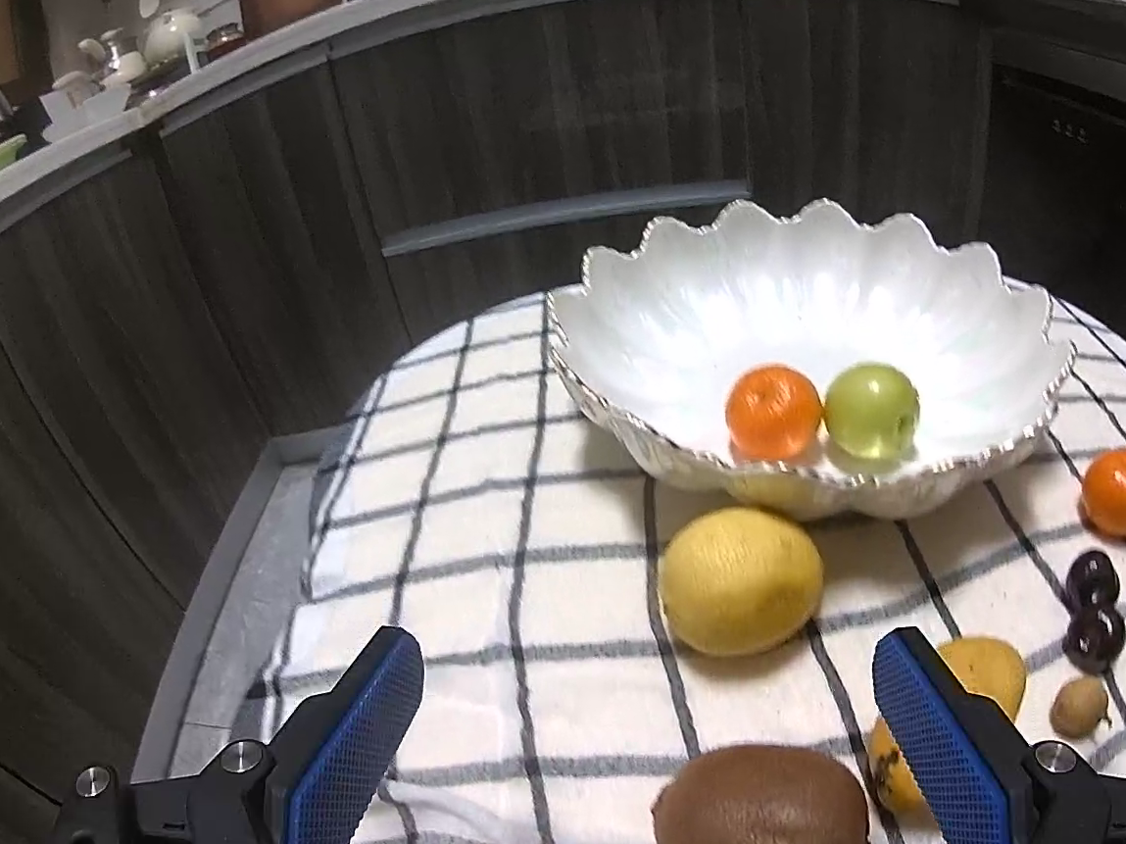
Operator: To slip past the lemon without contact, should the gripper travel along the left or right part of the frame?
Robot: left
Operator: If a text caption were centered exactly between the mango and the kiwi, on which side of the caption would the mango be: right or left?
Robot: right
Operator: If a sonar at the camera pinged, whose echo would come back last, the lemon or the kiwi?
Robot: the lemon
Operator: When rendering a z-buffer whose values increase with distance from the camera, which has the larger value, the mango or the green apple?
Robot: the green apple
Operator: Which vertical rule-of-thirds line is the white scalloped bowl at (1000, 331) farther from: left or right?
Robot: left
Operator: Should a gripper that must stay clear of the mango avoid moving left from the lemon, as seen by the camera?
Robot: no
